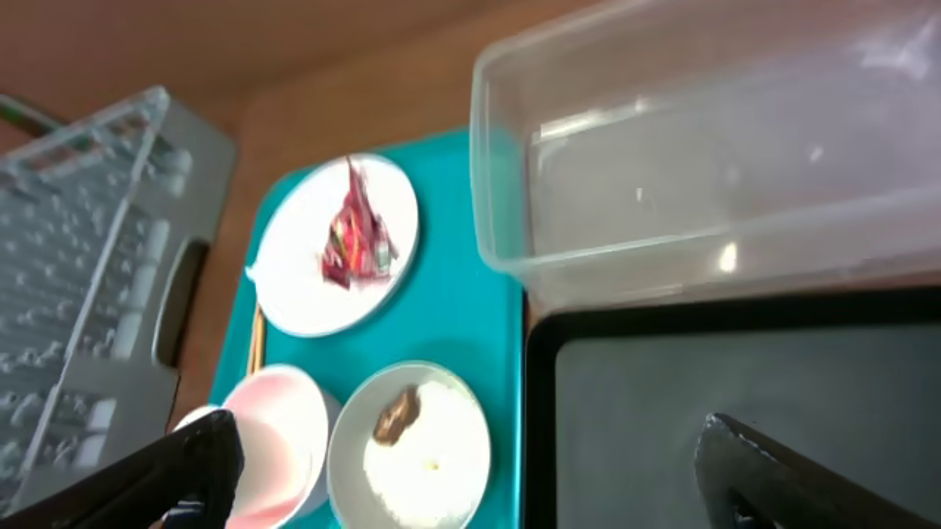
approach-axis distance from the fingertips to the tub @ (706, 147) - 30 centimetres.
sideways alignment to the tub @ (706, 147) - Right by 18 centimetres.
